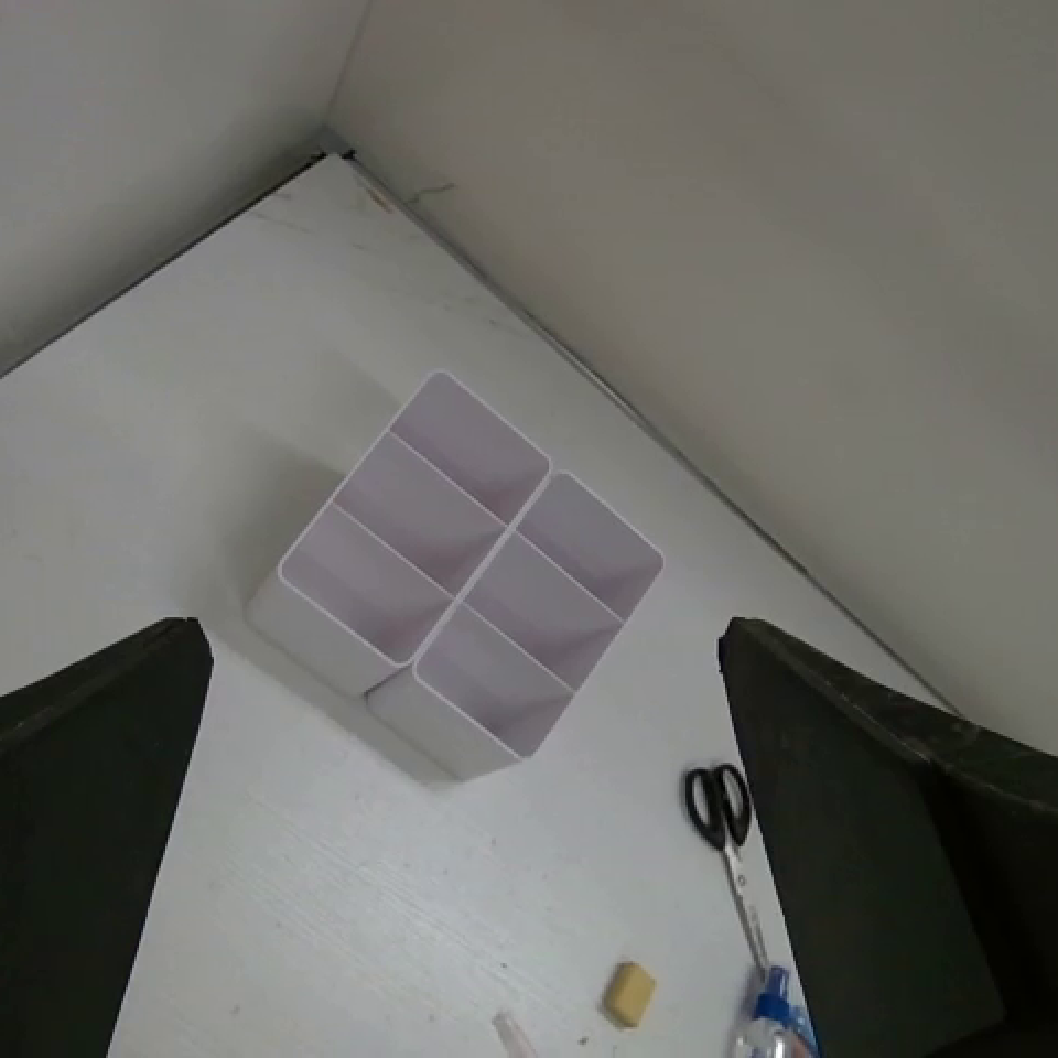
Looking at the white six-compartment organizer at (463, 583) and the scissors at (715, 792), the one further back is the scissors.
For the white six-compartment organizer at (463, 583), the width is 0.20 m.
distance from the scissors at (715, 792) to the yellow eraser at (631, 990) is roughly 0.17 m
